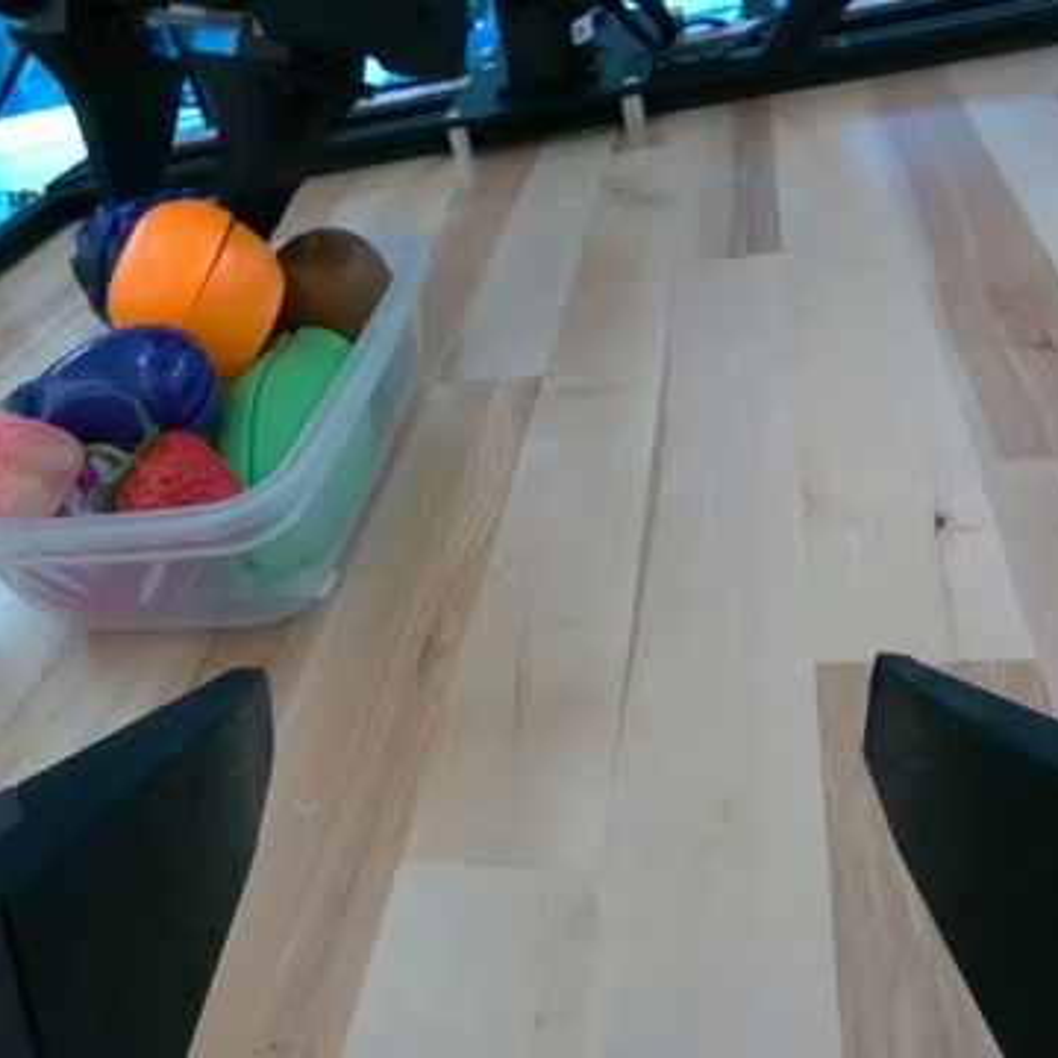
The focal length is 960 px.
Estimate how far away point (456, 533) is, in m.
0.293
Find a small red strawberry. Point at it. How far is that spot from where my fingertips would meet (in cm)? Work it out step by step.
Where the fingertips would meet: at (562, 706), depth: about 11.0 cm
Small red strawberry: at (177, 474), depth: about 24.4 cm
Ahead = object depth - fingertip depth = 24.4 - 11.0 = 13.4 cm
Right of the fingertips: about -8.6 cm
Down from the fingertips: about -3.6 cm
Distance = sqrt(ahead^2 + right^2 + down^2) = sqrt(13.4^2 + (-8.6)^2 + (-3.6)^2) = 16.3 cm
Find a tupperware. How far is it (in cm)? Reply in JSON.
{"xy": [333, 486], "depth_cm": 27.3}
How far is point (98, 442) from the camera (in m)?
0.262
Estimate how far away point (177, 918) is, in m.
0.082
